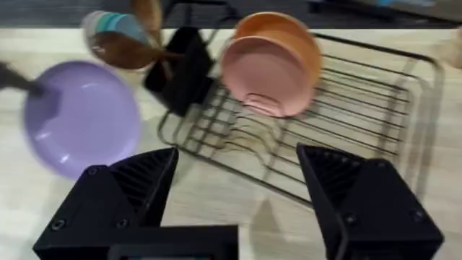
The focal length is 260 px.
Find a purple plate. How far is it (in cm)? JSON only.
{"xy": [82, 115], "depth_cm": 38.5}
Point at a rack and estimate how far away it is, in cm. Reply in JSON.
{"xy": [346, 137], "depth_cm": 49.3}
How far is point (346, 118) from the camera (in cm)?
50.9
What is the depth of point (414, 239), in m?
0.10
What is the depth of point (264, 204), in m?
0.47
